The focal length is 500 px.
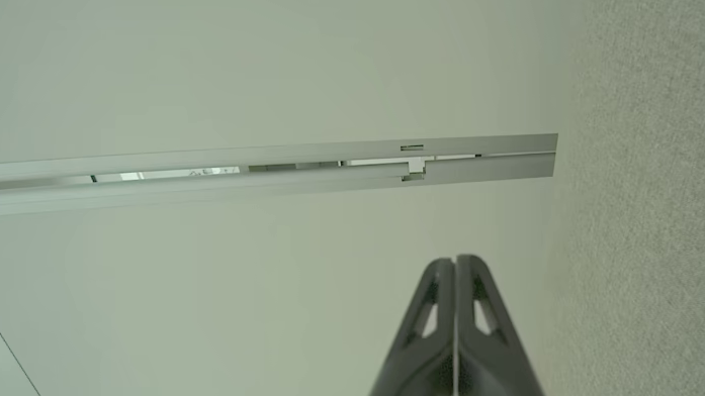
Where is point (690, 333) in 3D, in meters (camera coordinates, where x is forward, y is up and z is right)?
(0.198, -0.061, 0.151)

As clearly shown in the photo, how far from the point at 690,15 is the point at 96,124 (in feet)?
2.597

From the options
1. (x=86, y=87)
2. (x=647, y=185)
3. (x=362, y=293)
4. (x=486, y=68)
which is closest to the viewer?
(x=647, y=185)

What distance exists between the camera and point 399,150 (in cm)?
76.3

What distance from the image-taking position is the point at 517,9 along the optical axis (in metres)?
0.656

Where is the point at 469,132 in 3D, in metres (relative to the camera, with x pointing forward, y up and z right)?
(0.738, 0.098, 0.176)

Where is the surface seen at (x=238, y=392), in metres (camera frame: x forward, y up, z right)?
(1.028, -0.393, -0.227)

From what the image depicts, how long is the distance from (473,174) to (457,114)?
0.100 m

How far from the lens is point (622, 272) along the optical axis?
26.9 cm

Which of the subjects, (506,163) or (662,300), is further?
(506,163)

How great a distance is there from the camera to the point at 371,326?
3.037 ft

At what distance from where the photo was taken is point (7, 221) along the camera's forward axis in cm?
88.5

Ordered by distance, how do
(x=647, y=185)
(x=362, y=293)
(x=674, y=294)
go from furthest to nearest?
(x=362, y=293)
(x=647, y=185)
(x=674, y=294)

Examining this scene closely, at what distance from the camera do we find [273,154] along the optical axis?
2.592 ft

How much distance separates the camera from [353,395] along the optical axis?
100.6 centimetres

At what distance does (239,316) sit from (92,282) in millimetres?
250

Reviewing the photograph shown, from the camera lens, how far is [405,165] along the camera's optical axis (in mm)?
774

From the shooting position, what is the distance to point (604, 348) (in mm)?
295

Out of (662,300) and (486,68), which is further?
(486,68)

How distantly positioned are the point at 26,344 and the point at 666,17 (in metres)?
1.145

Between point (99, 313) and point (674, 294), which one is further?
point (99, 313)

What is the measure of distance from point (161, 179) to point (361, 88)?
1.133 ft

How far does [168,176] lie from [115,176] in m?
0.080
